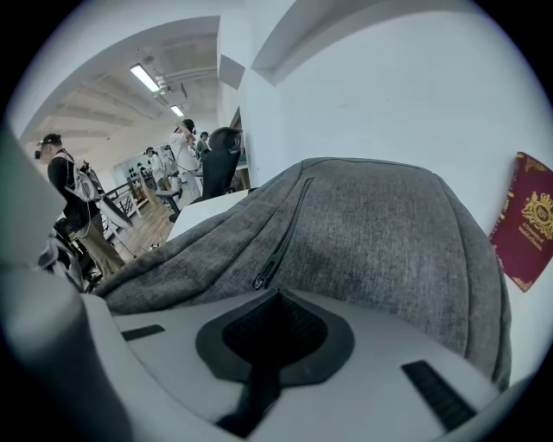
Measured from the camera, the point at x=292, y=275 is 12.0 cm away.
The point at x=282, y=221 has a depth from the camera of 15.4 cm.
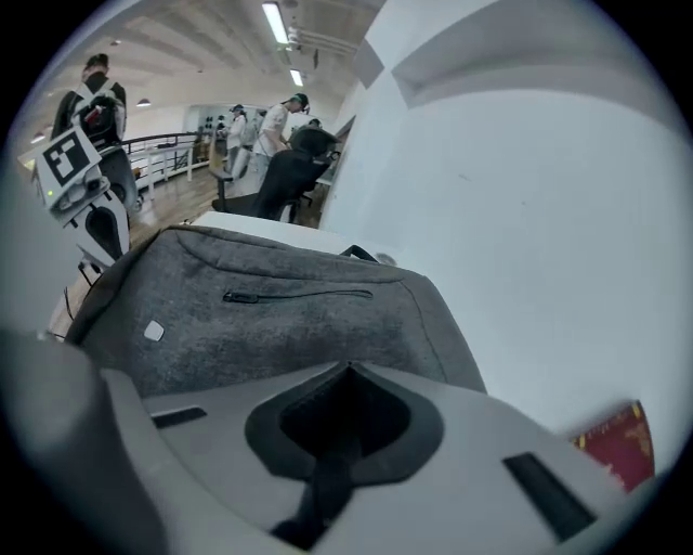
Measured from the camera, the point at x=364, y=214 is 89.7 cm away.
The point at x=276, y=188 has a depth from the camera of 85.8 cm.
